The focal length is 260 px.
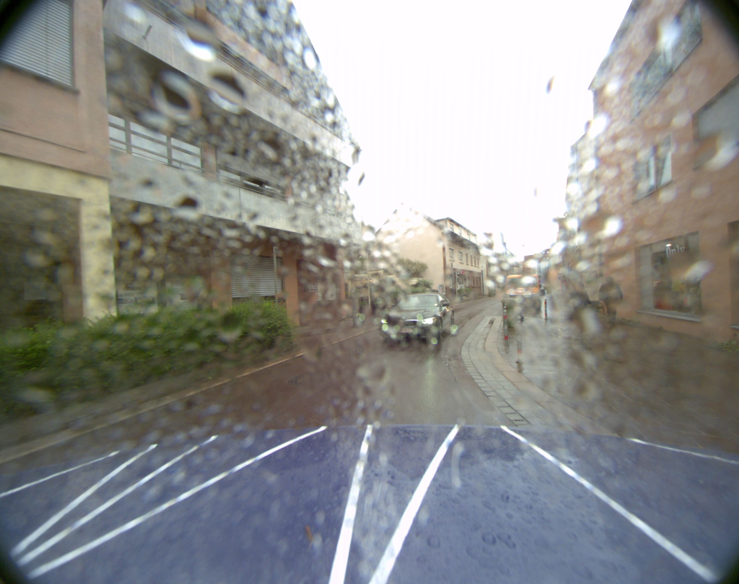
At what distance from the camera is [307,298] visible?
1135cm

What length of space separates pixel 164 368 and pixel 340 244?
8035mm

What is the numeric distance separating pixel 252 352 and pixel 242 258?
15.2 ft

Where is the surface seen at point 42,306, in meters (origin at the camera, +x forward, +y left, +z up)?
(6.22, 7.89, -0.28)

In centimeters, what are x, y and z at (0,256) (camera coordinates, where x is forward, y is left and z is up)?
(519, 742, 78)

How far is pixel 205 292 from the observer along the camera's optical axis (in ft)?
27.0

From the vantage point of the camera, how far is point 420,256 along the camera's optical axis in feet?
92.0

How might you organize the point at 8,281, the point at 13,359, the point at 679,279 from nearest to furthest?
the point at 13,359
the point at 8,281
the point at 679,279

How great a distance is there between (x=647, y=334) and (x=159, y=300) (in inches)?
597

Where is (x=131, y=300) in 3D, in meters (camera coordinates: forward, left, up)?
(6.81, 6.30, -0.14)

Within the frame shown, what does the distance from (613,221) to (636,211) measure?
5.98 feet

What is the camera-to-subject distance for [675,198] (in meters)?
7.07

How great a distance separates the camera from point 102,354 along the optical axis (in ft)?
12.0

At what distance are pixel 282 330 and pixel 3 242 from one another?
567 cm

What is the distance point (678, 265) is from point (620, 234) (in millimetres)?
3269

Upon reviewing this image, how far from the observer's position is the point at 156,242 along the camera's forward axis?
7.21 meters

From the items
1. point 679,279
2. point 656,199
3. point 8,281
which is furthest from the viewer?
point 679,279

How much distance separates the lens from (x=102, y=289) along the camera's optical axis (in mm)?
4477

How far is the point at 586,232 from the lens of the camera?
1521 centimetres

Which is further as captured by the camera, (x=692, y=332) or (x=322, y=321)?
(x=322, y=321)

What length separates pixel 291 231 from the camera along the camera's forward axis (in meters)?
9.09

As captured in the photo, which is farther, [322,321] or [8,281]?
[322,321]

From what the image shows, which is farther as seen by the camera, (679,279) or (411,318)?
(679,279)
